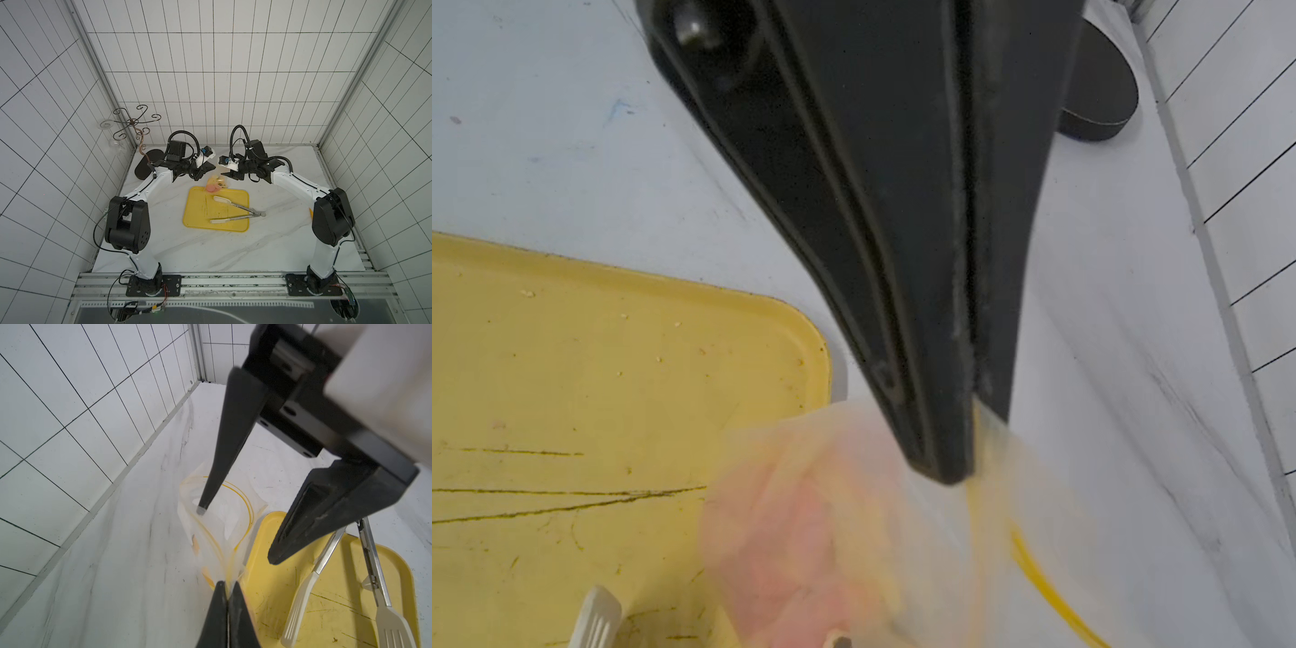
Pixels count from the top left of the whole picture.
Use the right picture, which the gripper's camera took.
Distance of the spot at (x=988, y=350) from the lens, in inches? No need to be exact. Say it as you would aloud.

Three inches.

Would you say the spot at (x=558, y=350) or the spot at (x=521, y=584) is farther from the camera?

The spot at (x=558, y=350).

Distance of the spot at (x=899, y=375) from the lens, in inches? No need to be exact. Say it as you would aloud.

Four inches.

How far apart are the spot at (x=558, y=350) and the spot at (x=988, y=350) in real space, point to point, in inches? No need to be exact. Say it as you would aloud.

Ten inches.

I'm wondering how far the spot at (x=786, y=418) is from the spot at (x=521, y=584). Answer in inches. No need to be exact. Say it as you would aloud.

Four inches.

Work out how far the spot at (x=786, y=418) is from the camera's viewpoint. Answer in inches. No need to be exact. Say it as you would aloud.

Twelve inches.

